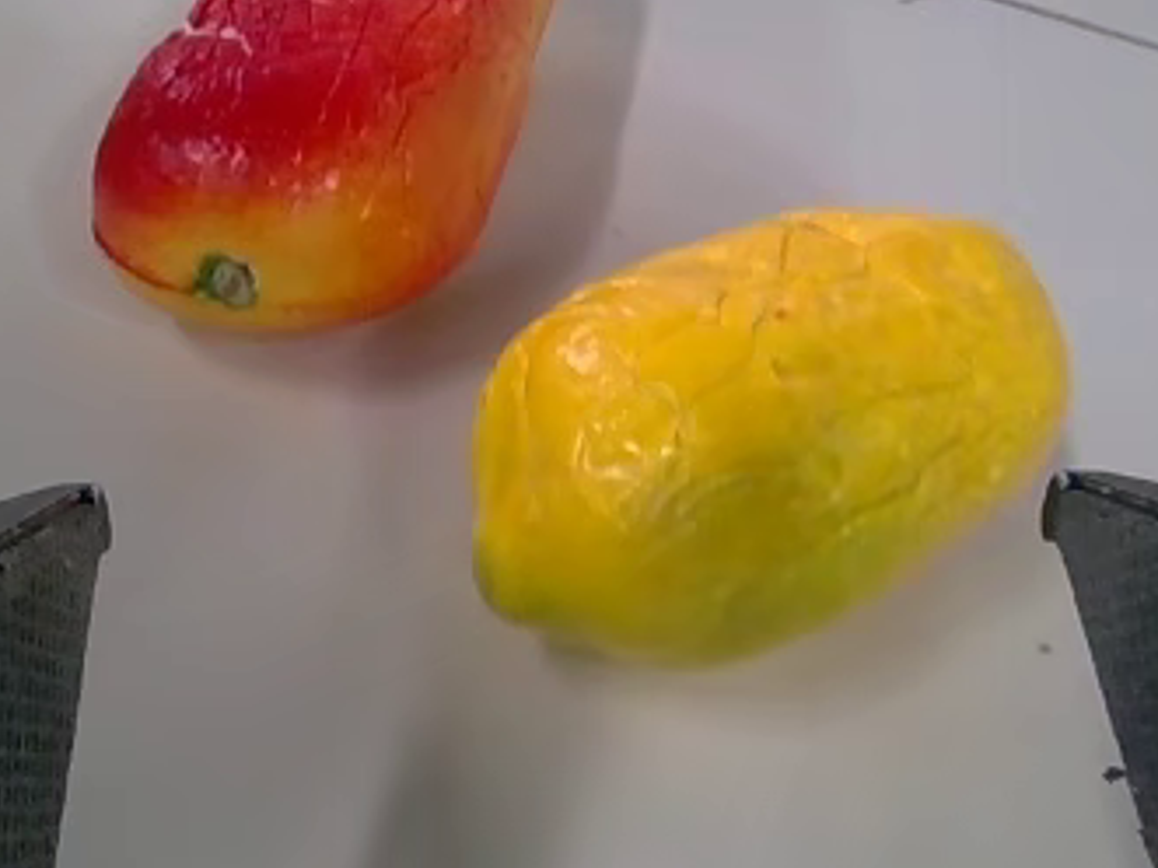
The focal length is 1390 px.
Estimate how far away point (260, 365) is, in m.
0.186
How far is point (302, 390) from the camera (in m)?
0.184
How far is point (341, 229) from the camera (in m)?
0.176
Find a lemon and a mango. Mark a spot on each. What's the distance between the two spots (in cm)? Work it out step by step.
Lemon: pixel (774, 428), depth: about 14.8 cm
Mango: pixel (351, 43), depth: about 18.2 cm
Gap across the image: about 7.0 cm
Depth gap = 18.2 - 14.8 = 3.4 cm
Straight-line distance = sqrt(gap across the image^2 + depth gap^2) = sqrt(7.0^2 + 3.4^2) = 7.8 cm
